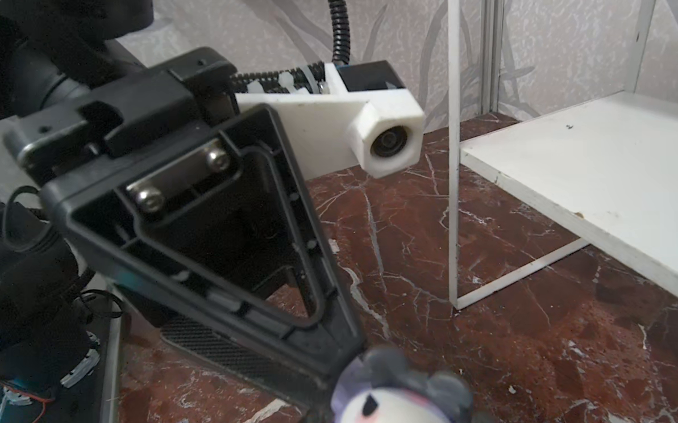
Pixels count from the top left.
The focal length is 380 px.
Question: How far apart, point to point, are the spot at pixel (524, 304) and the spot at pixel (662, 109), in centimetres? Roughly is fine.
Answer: Approx. 20 centimetres

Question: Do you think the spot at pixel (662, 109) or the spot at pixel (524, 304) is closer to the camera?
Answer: The spot at pixel (662, 109)

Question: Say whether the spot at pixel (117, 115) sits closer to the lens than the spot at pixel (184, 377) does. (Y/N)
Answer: Y

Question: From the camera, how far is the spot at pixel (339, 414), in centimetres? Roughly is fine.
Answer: Approx. 9 centimetres

